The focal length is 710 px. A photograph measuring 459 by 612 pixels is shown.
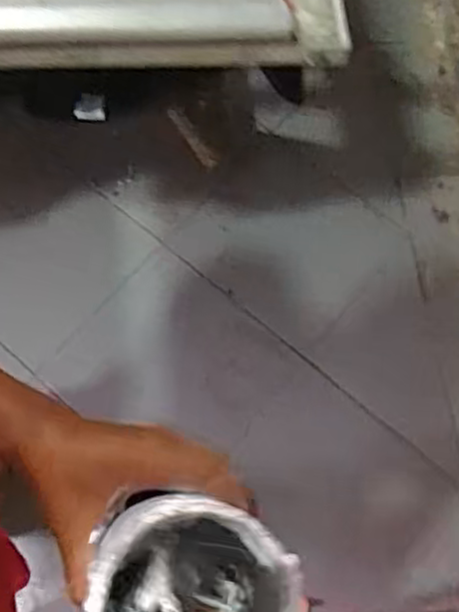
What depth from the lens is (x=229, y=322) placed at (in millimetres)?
1536

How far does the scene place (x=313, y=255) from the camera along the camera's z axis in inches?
61.51

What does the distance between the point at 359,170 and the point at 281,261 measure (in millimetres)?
421

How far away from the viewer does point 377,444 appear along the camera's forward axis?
149.2 centimetres

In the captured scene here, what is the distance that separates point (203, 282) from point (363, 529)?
1.936 ft

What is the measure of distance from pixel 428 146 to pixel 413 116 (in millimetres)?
92

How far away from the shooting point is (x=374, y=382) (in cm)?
151.7

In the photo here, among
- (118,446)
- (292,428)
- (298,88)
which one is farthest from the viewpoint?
(298,88)

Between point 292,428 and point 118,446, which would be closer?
point 118,446

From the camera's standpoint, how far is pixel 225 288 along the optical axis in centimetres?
154.9

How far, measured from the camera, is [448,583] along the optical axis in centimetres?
139.2

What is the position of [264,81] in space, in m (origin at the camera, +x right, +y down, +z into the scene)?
(0.088, -0.576, 1.787)

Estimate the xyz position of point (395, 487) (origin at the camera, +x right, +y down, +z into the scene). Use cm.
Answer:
(32.3, 35.4, 146.8)

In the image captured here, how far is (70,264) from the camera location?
61.38 inches

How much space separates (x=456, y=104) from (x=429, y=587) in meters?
1.08

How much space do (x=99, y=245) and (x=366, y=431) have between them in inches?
27.26

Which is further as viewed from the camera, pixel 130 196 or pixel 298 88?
pixel 298 88

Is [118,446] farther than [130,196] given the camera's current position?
No

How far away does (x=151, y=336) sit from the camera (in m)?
1.55

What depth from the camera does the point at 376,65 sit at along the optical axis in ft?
6.14

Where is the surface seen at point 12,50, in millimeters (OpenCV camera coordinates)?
(-184, -217, 573)

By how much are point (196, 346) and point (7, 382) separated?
109.5cm

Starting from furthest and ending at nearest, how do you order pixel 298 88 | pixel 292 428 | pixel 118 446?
pixel 298 88, pixel 292 428, pixel 118 446
